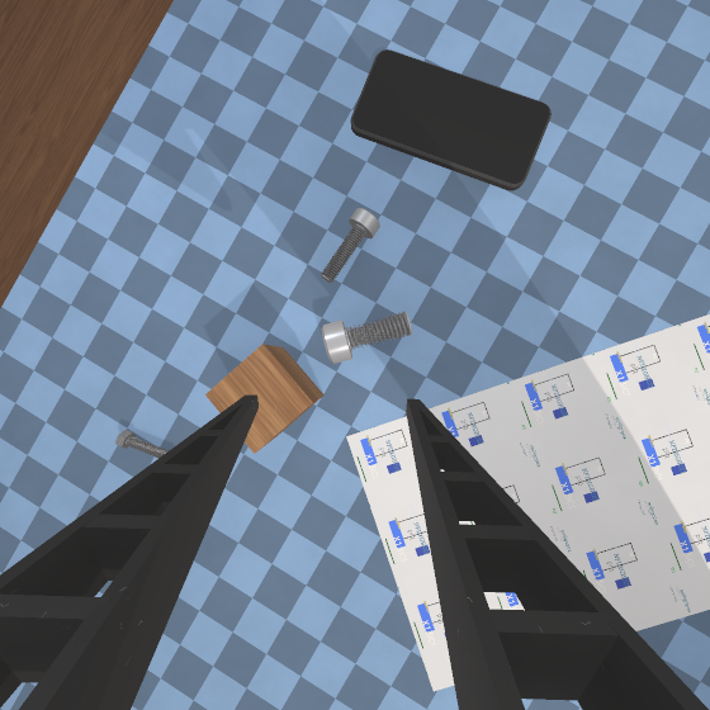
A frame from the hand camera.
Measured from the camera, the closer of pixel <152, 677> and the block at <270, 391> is the block at <270, 391>.
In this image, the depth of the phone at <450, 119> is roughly 10.2 in.
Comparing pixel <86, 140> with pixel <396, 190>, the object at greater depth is pixel <86, 140>.
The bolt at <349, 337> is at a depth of 9.7 in.
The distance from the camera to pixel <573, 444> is 10.1 in.
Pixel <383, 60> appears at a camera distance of 10.3 in.
